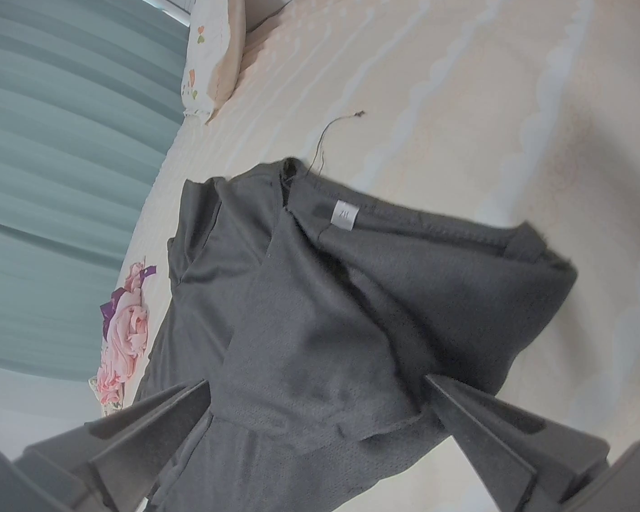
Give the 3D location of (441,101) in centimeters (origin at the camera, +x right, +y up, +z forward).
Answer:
(7.6, 9.6, 12.2)

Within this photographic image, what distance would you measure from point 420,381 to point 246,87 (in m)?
0.522

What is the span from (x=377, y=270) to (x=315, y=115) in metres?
0.168

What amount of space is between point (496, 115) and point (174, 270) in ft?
1.212

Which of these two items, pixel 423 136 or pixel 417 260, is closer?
pixel 417 260

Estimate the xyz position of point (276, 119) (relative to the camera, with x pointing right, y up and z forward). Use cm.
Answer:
(-5.0, 16.1, 25.1)

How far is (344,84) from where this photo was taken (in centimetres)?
18.9

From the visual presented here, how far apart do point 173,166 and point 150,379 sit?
64.0 centimetres

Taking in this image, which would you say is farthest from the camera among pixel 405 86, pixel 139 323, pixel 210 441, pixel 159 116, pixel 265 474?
pixel 159 116

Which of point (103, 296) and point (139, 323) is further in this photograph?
point (103, 296)

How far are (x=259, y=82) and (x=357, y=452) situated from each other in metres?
0.489

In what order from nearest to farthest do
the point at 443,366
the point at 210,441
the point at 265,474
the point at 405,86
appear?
the point at 443,366, the point at 265,474, the point at 405,86, the point at 210,441

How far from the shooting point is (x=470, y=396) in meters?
0.064

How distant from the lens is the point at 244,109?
13.59 inches

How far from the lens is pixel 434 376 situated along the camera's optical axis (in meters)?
0.083

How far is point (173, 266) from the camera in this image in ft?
0.963

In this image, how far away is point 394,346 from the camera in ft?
0.316

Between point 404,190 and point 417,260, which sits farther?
point 404,190

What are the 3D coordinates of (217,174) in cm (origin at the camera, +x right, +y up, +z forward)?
(-15.2, 12.2, 32.2)

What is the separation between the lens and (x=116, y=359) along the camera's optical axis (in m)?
0.391

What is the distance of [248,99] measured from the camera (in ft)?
1.156

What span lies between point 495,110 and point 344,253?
0.117 metres

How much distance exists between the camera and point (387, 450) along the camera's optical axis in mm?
84
